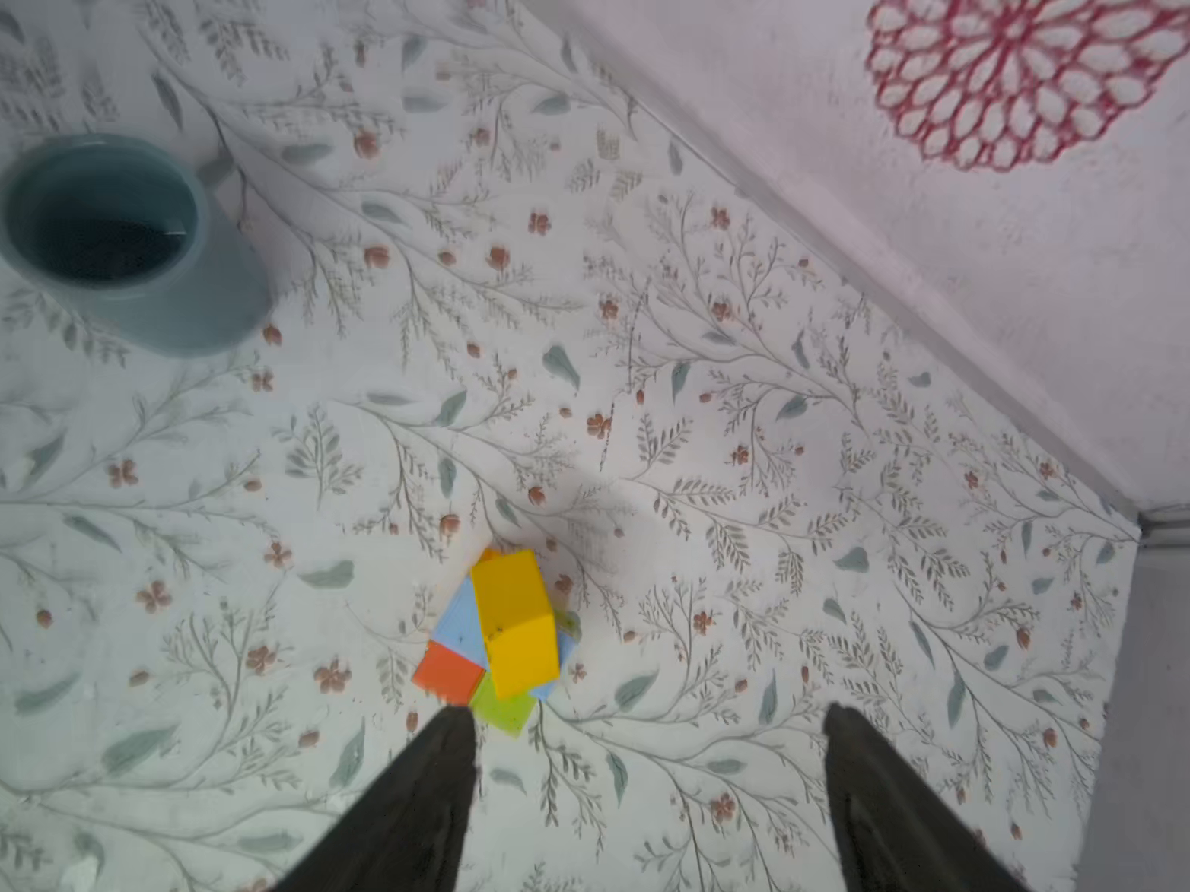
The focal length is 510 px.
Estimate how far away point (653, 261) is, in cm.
39.1
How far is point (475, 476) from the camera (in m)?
0.318
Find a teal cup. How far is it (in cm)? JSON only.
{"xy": [105, 220], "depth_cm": 25.7}
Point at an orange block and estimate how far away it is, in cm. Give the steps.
Location: (445, 676)
Edge pixels: (421, 662), (474, 690)
Size in pixels = sqrt((474 - 421)**2 + (690 - 662)**2) = 60 px
Physical size ~ 2.9 cm
Depth = focal length * physical size / size in pixels = 510 * 2.9 / 60 = 24.6 cm
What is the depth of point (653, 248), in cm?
39.4
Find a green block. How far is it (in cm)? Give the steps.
Location: (506, 714)
Edge pixels: (474, 692), (528, 718)
Size in pixels = sqrt((528 - 474)**2 + (718 - 692)**2) = 60 px
Physical size ~ 3.0 cm
Depth = focal length * physical size / size in pixels = 510 * 3.0 / 60 = 25.5 cm
